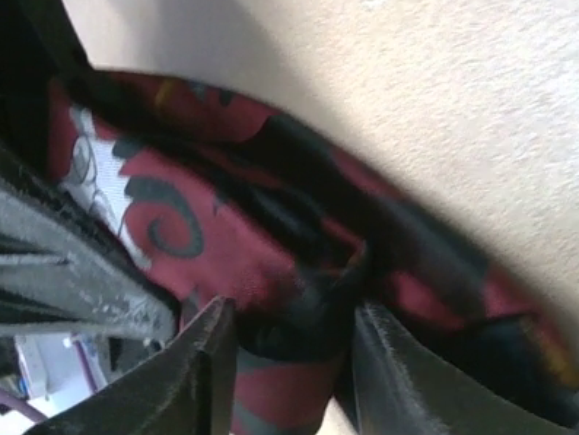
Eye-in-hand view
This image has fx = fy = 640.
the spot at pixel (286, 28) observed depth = 162 millimetres
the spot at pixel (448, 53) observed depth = 117 millimetres
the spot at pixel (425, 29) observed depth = 121 millimetres
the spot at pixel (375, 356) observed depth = 109 millimetres
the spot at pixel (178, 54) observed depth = 225 millimetres
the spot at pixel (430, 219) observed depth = 131 millimetres
